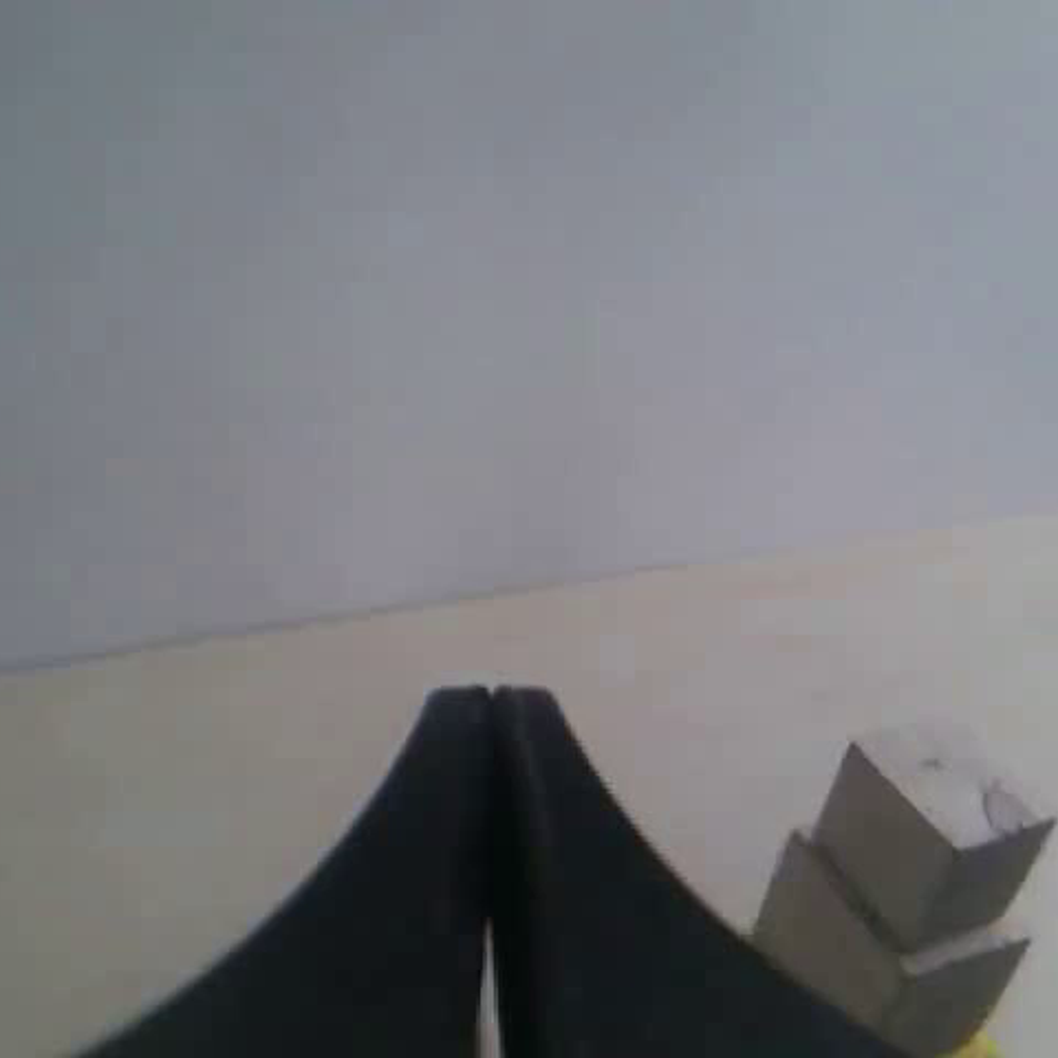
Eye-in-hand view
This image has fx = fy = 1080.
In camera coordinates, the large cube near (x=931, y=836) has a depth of 0.26 meters.
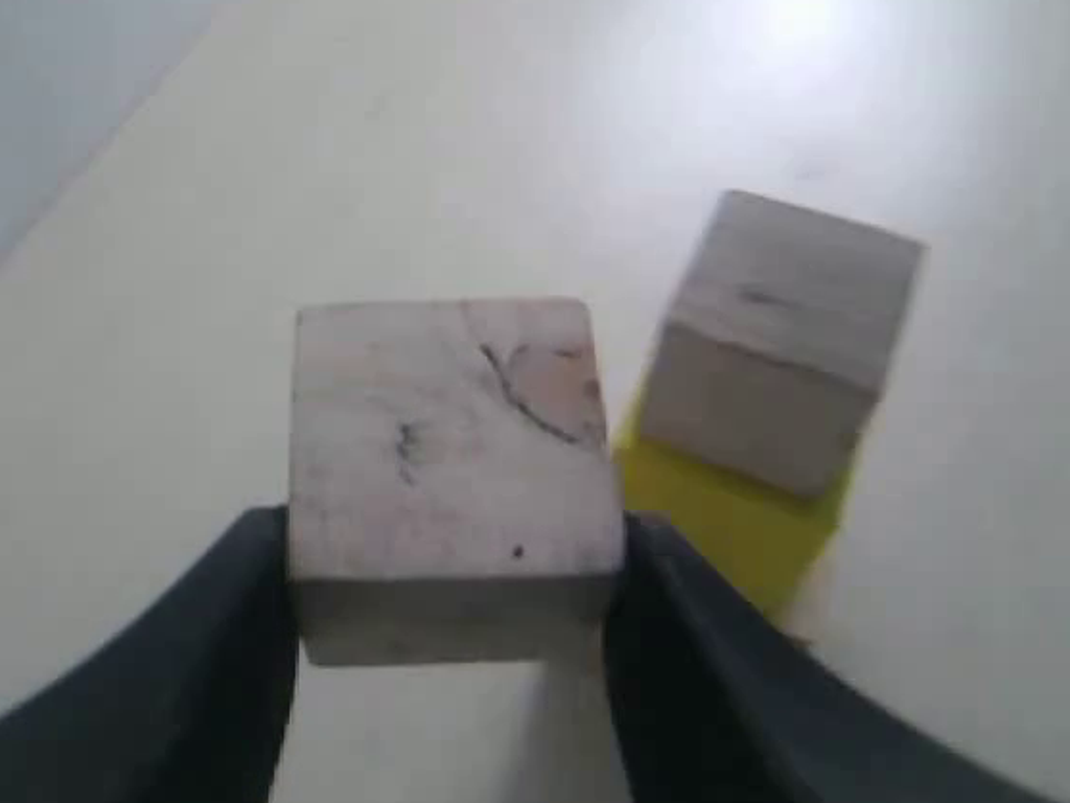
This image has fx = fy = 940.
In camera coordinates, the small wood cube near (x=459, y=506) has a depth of 0.11 meters.
